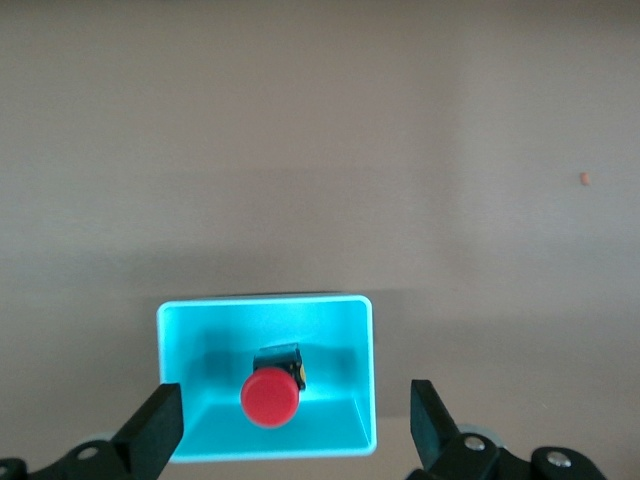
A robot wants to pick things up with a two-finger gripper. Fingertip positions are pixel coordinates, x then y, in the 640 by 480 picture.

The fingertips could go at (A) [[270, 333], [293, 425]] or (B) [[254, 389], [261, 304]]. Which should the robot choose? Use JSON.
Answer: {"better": "A", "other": "finger_hits_object"}

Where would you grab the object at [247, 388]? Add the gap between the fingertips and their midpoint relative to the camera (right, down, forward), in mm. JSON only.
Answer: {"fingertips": [[234, 369], [316, 393]], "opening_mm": 62, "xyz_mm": [-34, 100, 281]}

